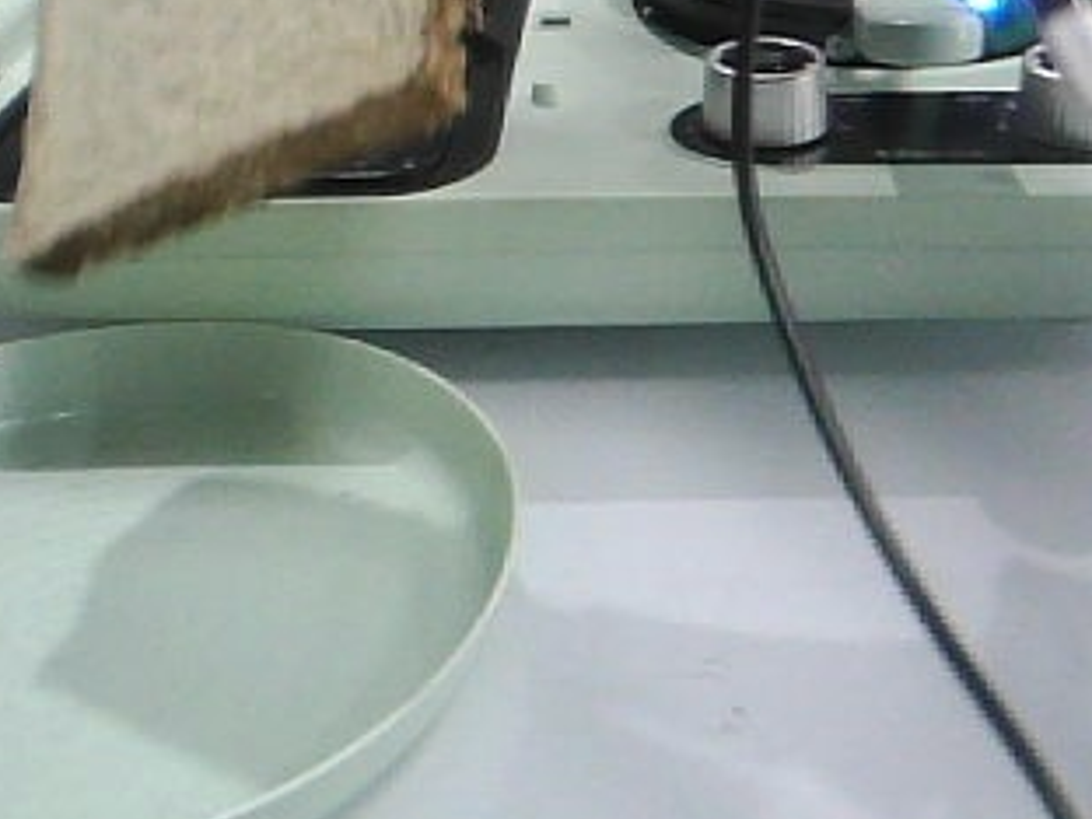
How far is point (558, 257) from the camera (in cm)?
42.8
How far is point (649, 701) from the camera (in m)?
0.348
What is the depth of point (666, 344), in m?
0.480
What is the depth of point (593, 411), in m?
0.448
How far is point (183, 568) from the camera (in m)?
0.374
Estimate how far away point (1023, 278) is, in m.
0.430
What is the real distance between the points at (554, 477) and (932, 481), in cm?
9.2
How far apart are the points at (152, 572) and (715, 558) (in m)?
0.123
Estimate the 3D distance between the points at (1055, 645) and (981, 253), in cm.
10.3
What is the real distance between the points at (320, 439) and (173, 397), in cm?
4.3
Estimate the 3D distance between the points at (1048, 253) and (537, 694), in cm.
16.6
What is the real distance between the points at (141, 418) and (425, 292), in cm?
7.8
